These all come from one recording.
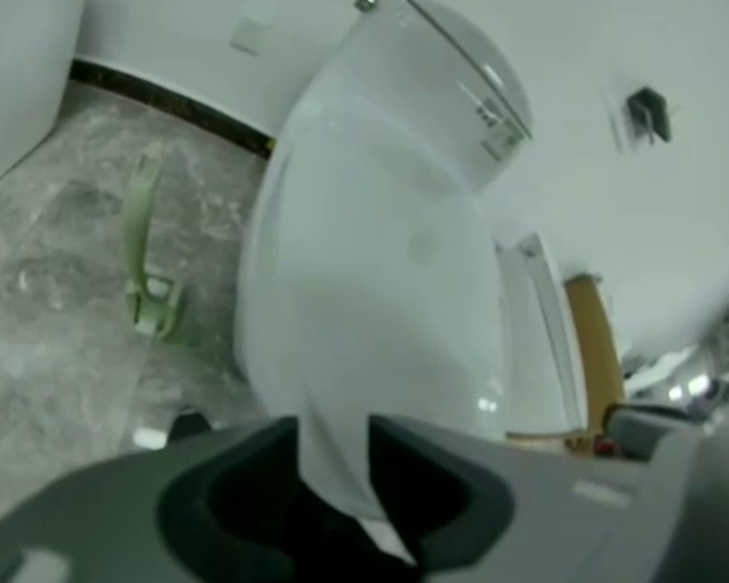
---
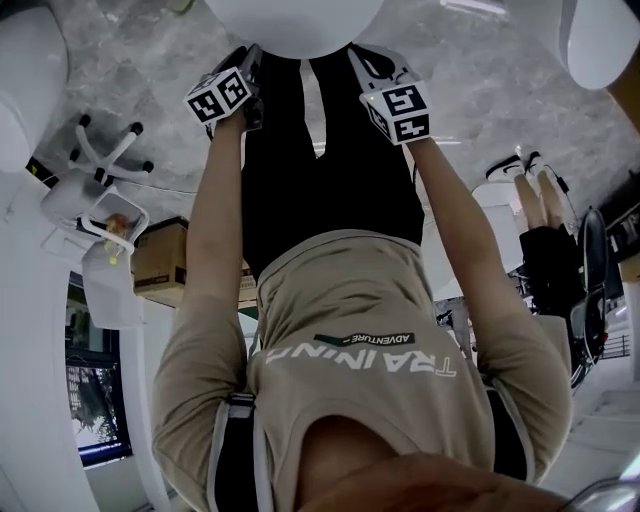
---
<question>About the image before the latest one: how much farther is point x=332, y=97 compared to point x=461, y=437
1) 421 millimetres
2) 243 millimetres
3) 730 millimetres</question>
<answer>2) 243 millimetres</answer>
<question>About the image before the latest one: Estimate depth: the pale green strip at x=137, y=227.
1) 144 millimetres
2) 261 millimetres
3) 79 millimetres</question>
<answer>1) 144 millimetres</answer>
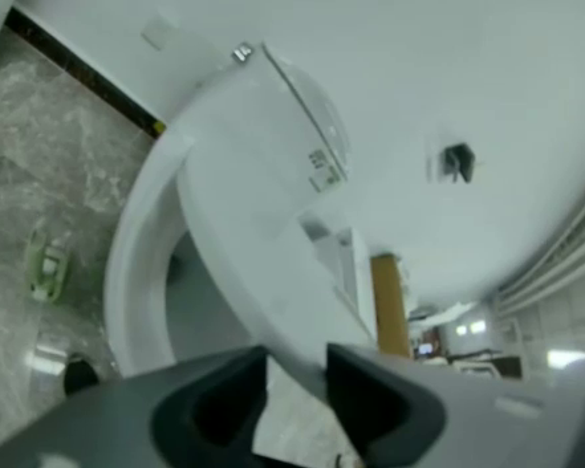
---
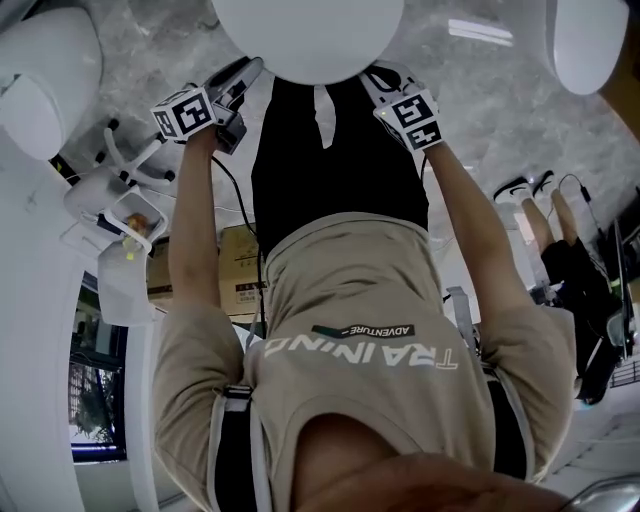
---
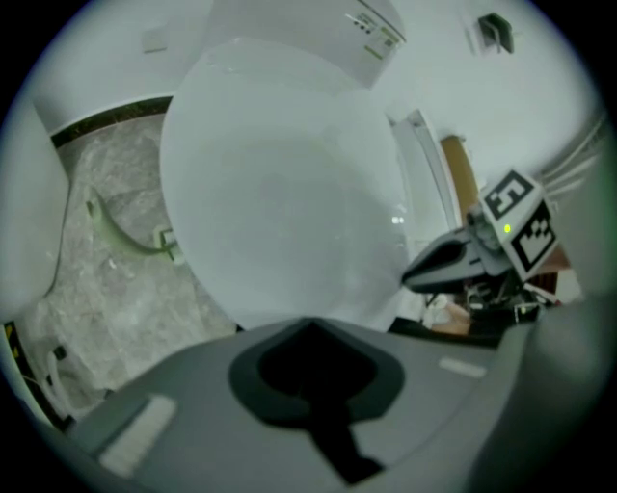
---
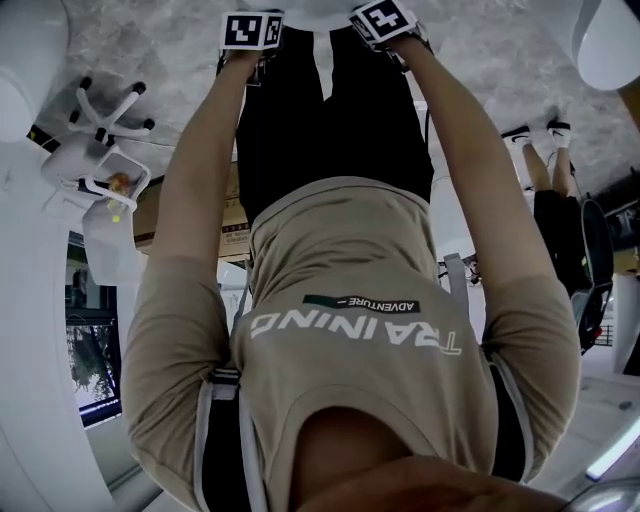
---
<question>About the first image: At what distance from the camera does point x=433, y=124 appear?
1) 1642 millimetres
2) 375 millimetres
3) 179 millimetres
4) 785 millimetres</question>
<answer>2) 375 millimetres</answer>
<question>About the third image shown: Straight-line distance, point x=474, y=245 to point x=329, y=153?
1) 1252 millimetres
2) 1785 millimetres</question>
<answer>2) 1785 millimetres</answer>
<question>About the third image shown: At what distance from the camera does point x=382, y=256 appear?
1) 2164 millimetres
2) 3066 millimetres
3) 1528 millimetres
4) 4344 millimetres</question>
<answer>3) 1528 millimetres</answer>
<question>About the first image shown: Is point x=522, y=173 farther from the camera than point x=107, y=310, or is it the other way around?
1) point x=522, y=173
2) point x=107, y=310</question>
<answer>1) point x=522, y=173</answer>
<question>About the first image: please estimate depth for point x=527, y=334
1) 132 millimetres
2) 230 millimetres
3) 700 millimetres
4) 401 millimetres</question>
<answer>3) 700 millimetres</answer>
